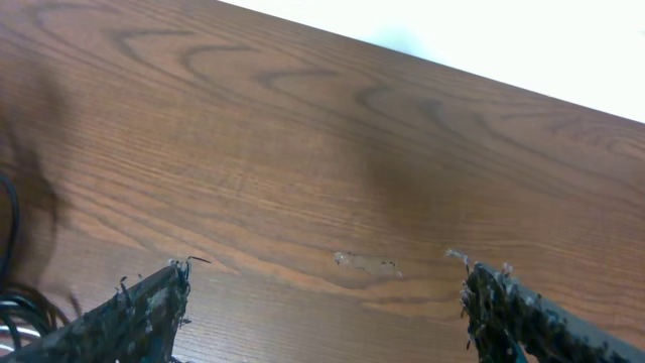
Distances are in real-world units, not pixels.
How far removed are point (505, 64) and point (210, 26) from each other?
16.28 inches

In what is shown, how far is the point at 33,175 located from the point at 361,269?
0.39 meters

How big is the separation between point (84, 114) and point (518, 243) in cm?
56.1

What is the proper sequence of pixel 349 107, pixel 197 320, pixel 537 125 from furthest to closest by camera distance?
1. pixel 537 125
2. pixel 349 107
3. pixel 197 320

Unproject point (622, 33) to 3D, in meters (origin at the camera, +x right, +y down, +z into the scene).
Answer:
(0.346, -0.166, 0.371)

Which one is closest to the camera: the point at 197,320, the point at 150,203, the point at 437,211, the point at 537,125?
the point at 197,320

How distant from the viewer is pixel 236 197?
15.18 inches

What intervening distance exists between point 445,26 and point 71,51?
48.3 cm

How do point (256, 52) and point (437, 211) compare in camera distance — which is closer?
point (437, 211)

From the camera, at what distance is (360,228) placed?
392mm

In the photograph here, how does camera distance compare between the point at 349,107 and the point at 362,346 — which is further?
the point at 349,107

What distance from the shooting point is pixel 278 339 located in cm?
34.6

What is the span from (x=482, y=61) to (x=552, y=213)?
0.747 feet

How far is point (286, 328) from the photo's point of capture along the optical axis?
13.77 inches

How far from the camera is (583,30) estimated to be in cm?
37.8

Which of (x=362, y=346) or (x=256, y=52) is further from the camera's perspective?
(x=256, y=52)

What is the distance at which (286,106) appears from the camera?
42.9 cm

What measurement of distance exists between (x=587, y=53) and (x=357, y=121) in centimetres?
29.7

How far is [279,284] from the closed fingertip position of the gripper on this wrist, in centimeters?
28.3

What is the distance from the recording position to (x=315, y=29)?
1.548ft

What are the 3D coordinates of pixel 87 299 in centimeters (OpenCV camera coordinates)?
(-24.0, 12.4, 33.5)

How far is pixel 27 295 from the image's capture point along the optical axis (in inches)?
12.92

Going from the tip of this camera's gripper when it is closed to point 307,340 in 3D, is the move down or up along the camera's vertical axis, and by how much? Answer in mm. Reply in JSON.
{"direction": "down", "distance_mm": 137}

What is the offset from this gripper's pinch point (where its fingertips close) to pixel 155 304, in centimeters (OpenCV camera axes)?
(-4.0, -0.4, -1.5)

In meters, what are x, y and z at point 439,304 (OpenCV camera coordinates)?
(0.140, 0.144, 0.377)

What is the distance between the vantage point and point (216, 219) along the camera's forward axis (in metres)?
0.38

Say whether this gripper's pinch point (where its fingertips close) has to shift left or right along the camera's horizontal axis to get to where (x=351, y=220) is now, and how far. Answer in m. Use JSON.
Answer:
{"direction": "right", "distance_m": 0.039}
